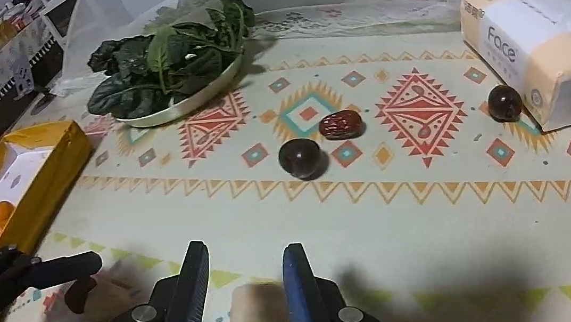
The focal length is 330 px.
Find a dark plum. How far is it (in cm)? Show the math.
Position in the image: (300, 159)
Edges: (278, 158), (322, 158)
Size in pixels = 322 - 278 = 44 px
Actual size ≈ 3.0 cm
Depth = focal length * actual size / size in pixels = 330 * 3.0 / 44 = 22.5 cm
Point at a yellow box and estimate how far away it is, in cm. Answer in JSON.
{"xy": [40, 174], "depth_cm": 29.4}
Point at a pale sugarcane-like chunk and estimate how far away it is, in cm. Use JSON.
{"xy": [258, 314], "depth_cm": 12.6}
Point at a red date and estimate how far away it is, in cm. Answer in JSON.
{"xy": [340, 126], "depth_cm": 22.5}
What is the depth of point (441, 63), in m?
0.25
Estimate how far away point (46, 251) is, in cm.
27.6
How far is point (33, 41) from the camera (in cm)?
137.6
